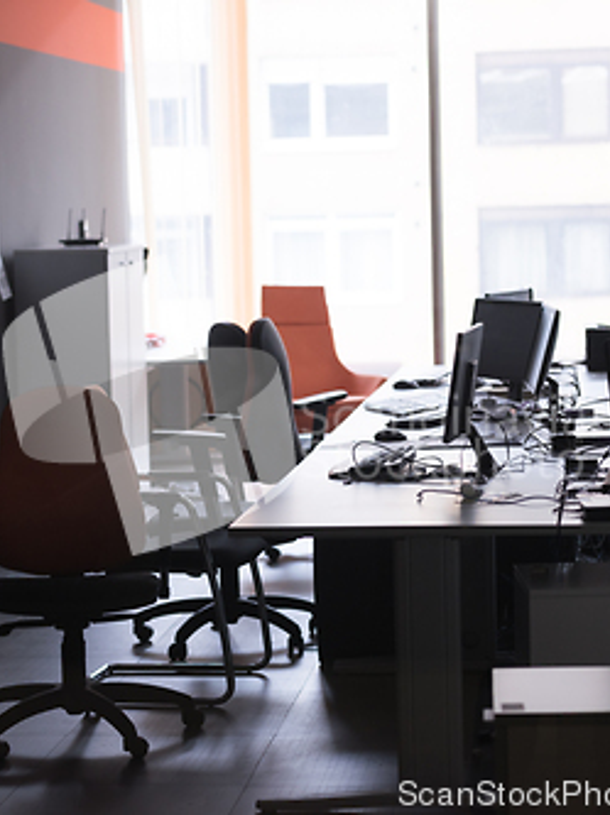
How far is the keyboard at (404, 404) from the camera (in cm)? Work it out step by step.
Edge pixels: (361, 405), (447, 397)
Real size: about 36.2 cm
Size in the image = sqrt((447 - 361)^2 + (405 - 397)^2) = 86 px
Focal length: about 1340 px
Distance = focal length * real size / size in the image = 1340 * 36.2 / 86 = 564.0 cm
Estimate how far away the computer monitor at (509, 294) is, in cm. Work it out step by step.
Edge pixels: (484, 297), (533, 291)
Real size: about 23.2 cm
Size in the image = sqrt((533 - 484)^2 + (297 - 291)^2) = 49 px
Distance = focal length * real size / size in the image = 1340 * 23.2 / 49 = 634.4 cm
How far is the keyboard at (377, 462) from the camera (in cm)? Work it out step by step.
Edge pixels: (331, 469), (413, 469)
Real size: about 24.2 cm
Size in the image = 413 - 331 = 82 px
Distance = focal length * real size / size in the image = 1340 * 24.2 / 82 = 395.5 cm
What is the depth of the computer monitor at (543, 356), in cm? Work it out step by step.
Edge pixels: (553, 307), (533, 396)
Real size: about 34.3 cm
Size in the image = sqrt((553 - 533)^2 + (396 - 307)^2) = 91 px
Distance = focal length * real size / size in the image = 1340 * 34.3 / 91 = 505.1 cm
